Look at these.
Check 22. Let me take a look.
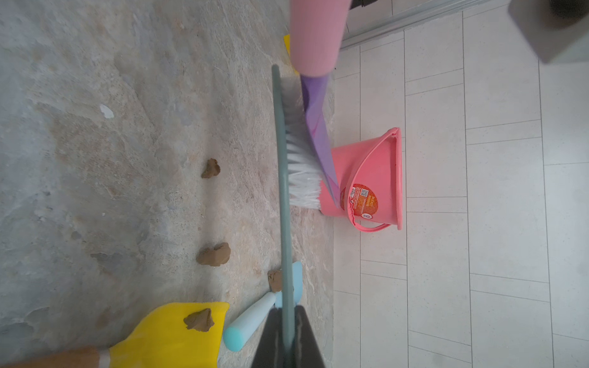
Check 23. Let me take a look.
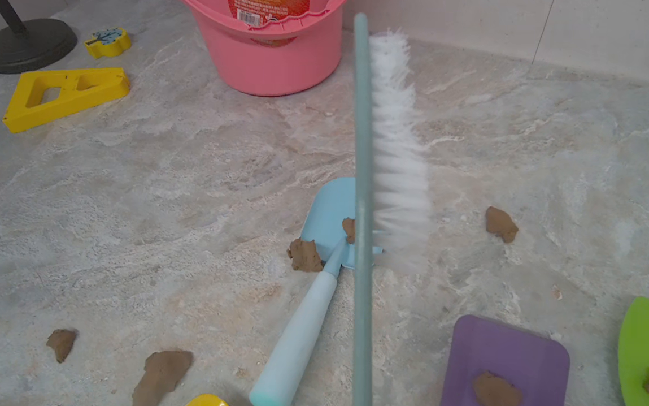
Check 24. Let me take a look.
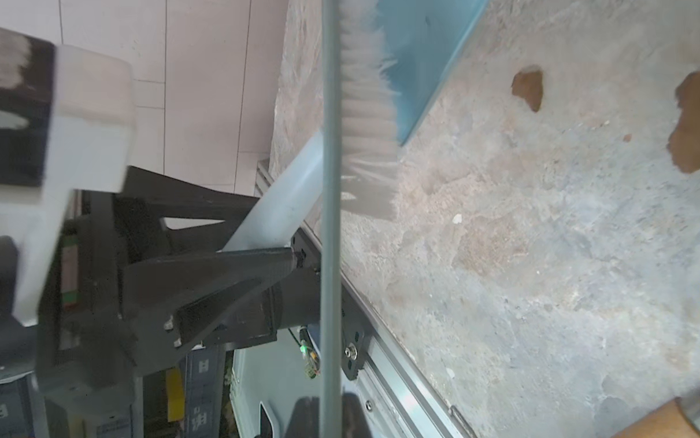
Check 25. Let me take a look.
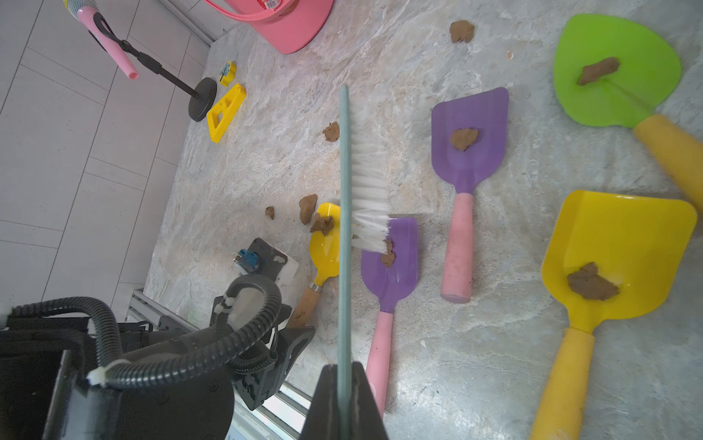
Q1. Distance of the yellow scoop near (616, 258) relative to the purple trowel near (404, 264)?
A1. approximately 164 millimetres

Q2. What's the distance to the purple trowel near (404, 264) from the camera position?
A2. approximately 271 millimetres

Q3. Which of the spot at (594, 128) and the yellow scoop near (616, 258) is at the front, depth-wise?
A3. the yellow scoop near (616, 258)

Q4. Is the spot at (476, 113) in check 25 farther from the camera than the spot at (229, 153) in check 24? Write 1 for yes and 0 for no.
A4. 0

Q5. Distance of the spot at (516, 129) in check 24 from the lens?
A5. approximately 251 millimetres

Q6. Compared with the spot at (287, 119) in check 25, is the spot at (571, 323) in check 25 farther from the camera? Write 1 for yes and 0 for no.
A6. 0

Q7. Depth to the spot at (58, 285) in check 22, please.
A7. approximately 123 millimetres

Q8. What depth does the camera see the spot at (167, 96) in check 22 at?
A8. approximately 197 millimetres

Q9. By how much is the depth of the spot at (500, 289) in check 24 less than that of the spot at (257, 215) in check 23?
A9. 85 millimetres

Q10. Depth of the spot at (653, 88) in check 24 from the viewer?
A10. approximately 187 millimetres

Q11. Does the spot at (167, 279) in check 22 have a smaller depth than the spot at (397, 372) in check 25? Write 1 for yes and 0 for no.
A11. 1

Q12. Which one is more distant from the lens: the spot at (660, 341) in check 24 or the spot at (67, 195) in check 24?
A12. the spot at (660, 341) in check 24

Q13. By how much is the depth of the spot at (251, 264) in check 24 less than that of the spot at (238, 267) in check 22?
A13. 73 millimetres

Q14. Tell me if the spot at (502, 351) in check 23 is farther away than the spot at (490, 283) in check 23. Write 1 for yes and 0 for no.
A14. 0

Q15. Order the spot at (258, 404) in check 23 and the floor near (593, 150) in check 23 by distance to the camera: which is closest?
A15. the spot at (258, 404) in check 23

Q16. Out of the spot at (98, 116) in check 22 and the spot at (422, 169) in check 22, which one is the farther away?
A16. the spot at (422, 169) in check 22

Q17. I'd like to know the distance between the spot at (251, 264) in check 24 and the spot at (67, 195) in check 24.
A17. approximately 92 millimetres

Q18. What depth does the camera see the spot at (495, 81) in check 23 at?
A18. approximately 464 millimetres

